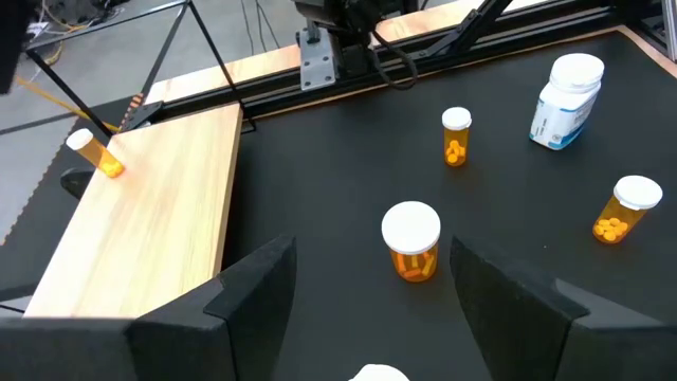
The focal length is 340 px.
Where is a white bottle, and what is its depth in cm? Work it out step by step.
Location: (569, 91)
Edges: (543, 89), (589, 110)
Size in the image = sqrt((589 - 543)^2 + (110 - 89)^2) = 51 px
Real size: about 4.6 cm
Depth = focal length * real size / size in the image = 340 * 4.6 / 51 = 30.7 cm
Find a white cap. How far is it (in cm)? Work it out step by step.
Location: (409, 225)
Edges: (382, 228), (440, 228)
Size in the image = 440 - 382 = 58 px
Real size: about 4.4 cm
Depth = focal length * real size / size in the image = 340 * 4.4 / 58 = 25.8 cm
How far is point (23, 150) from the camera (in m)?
2.30
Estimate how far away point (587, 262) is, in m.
0.28
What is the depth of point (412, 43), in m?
0.50
